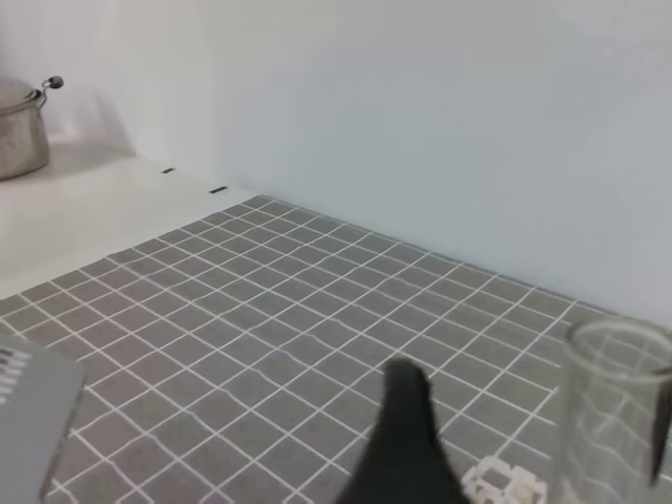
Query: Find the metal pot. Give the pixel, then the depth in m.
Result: (21, 130), 1.16 m
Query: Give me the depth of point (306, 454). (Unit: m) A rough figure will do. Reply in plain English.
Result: I'd say 0.52 m.
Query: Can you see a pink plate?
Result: no
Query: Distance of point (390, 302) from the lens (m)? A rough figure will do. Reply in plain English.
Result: Approximately 0.72 m.
